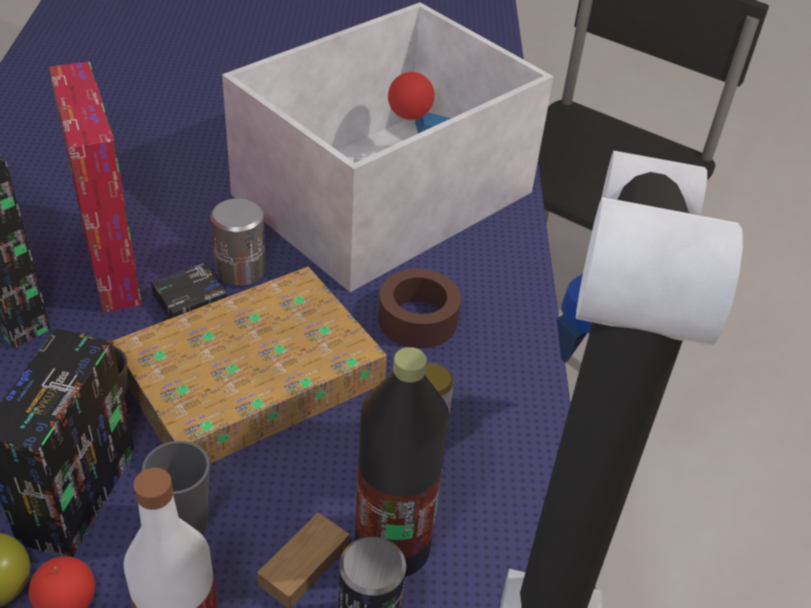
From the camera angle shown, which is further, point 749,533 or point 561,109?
point 561,109

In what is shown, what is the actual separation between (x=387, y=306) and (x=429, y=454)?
0.420 m

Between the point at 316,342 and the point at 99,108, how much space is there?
408 millimetres

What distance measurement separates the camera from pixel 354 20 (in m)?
2.037

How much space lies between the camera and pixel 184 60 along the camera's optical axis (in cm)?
187.6

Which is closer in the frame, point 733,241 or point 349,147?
point 733,241

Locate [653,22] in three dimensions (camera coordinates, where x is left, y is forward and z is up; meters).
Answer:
(-0.565, 2.201, 0.640)

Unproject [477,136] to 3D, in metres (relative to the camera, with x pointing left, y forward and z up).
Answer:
(-0.107, 1.431, 0.248)

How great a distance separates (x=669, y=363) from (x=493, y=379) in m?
0.657

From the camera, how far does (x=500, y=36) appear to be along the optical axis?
2029 millimetres

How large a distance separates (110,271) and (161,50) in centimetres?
74.2

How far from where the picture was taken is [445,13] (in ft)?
6.856

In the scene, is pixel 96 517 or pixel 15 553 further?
pixel 96 517

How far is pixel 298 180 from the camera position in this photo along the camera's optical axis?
1.394m

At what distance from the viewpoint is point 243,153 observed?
4.863ft

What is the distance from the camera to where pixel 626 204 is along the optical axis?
630mm

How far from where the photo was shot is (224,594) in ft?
3.466
